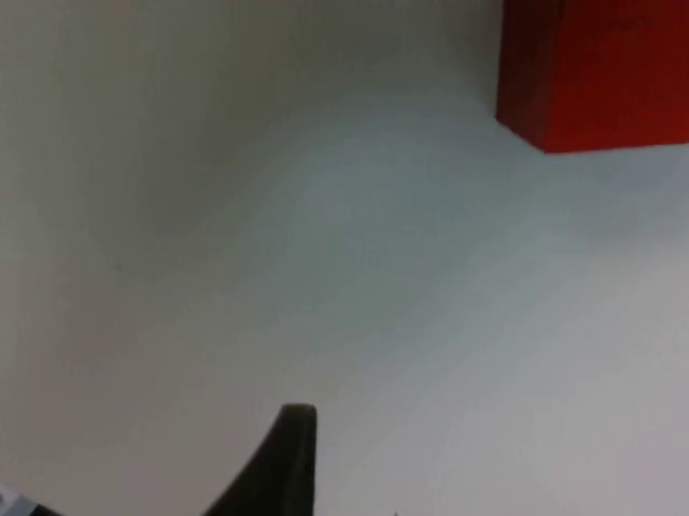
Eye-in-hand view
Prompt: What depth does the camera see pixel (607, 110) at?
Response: Around 199 millimeters.

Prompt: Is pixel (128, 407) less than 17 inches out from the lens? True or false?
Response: true

